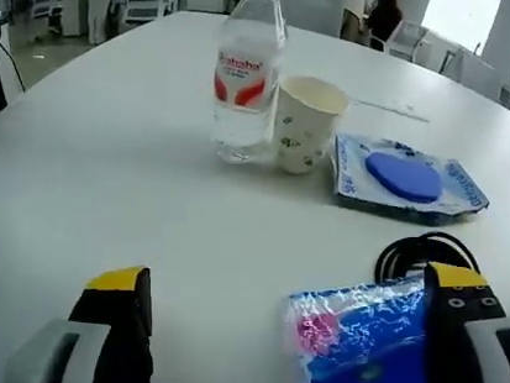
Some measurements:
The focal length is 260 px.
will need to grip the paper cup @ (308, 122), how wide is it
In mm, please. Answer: 53 millimeters.
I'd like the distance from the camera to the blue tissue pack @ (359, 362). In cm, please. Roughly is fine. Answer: 11 centimeters.
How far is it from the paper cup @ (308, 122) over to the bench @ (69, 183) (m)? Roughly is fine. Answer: 0.23 meters.
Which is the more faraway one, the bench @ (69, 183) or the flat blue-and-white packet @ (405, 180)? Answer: The flat blue-and-white packet.
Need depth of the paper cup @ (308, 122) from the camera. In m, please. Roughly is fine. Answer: 0.21 meters.
